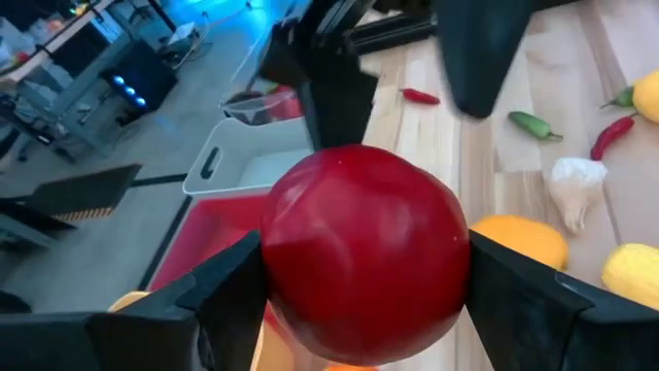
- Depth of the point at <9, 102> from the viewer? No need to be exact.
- Seen from the camera, the point at <9, 102> lies at a depth of 10 ft.
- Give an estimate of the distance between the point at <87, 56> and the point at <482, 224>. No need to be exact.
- The estimated distance from the point at <482, 224> to the point at <87, 56> is 13 ft.
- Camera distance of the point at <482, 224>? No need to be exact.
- The distance from the camera to the point at <482, 224> is 1 ft.
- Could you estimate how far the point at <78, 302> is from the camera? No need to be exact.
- In camera coordinates, the point at <78, 302> has a depth of 6 ft.
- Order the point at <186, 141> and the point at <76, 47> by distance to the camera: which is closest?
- Comparing how far the point at <186, 141> and the point at <76, 47> are from the camera, the nearer is the point at <186, 141>.
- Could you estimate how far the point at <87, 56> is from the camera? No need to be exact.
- The distance from the camera to the point at <87, 56> comes out to 10 ft.
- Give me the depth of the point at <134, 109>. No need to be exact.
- The z-distance from the camera to the point at <134, 109> is 11 ft.
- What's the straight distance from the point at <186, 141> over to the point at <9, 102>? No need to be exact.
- The point at <186, 141> and the point at <9, 102> are 6 ft apart.
